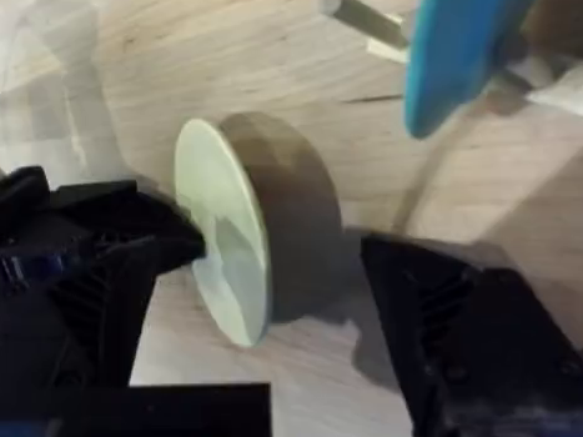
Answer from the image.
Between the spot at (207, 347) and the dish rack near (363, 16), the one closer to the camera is the dish rack near (363, 16).
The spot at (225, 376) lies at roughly 0.279 m from the camera.
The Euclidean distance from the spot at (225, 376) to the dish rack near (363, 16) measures 0.220 m.
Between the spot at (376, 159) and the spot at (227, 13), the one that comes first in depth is the spot at (376, 159).
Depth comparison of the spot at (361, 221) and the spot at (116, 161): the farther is the spot at (116, 161).
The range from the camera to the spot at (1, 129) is 0.401 m.
